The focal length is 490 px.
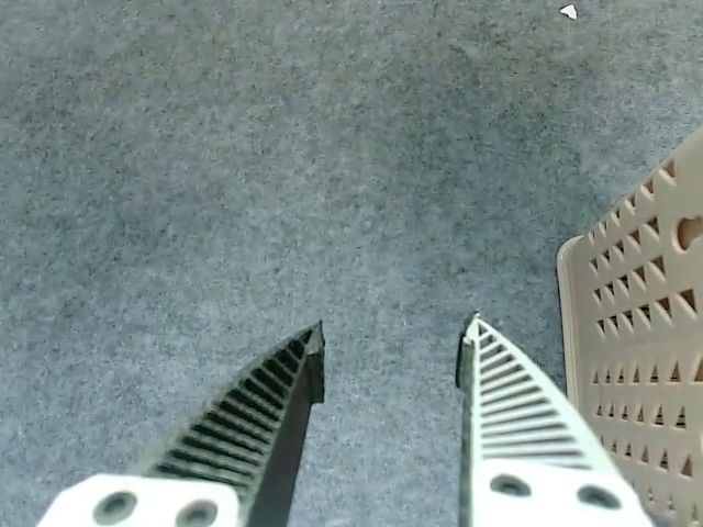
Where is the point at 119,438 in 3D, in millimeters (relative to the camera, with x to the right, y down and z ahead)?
(-138, 104, 297)

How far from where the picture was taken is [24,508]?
0.293 meters

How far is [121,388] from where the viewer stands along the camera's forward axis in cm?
30.5

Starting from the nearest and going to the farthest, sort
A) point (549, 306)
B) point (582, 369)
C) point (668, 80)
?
point (582, 369)
point (549, 306)
point (668, 80)

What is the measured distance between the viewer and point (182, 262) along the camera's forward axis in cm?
32.0

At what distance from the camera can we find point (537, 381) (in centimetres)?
10.4

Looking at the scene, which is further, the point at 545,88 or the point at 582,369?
the point at 545,88

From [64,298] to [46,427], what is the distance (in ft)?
0.263

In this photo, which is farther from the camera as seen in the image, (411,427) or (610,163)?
(610,163)

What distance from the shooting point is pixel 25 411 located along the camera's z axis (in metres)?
0.307

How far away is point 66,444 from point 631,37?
0.442 m

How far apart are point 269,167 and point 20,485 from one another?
24.7cm

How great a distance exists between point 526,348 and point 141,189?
0.876 feet

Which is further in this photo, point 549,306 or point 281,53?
point 281,53

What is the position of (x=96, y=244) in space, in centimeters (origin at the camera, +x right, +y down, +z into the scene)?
(-16.8, -1.3, 33.0)

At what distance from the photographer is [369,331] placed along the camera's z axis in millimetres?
298

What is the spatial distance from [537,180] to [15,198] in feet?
1.149

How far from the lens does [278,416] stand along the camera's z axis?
99 mm

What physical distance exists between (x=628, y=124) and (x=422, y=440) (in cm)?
23.4

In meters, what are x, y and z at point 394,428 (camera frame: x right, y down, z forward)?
(0.025, 0.094, 0.283)

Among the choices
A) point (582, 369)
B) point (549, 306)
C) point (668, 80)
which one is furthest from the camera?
point (668, 80)

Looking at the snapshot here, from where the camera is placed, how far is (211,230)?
1.063 ft

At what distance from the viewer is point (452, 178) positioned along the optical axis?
316 millimetres
